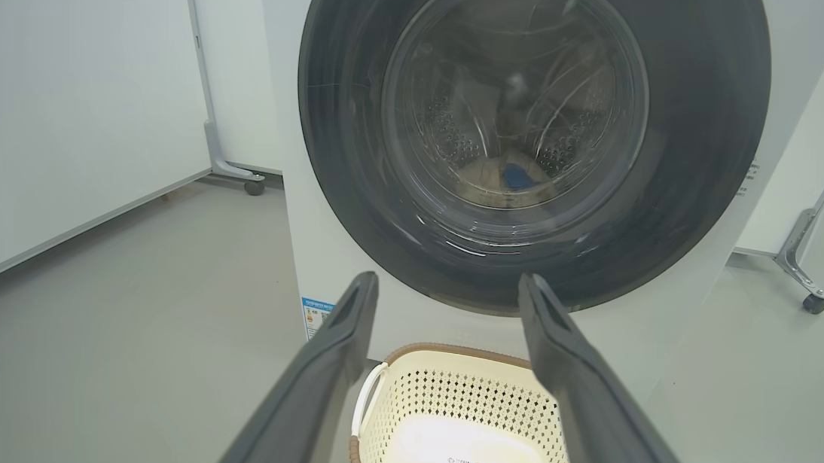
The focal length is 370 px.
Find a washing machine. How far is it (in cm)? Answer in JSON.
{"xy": [539, 115], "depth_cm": 45.3}
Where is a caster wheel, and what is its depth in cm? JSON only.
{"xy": [813, 303], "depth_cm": 95.4}
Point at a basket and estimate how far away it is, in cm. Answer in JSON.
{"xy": [456, 429], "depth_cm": 58.5}
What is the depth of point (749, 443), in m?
0.609
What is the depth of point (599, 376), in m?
0.069
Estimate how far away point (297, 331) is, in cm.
75.7
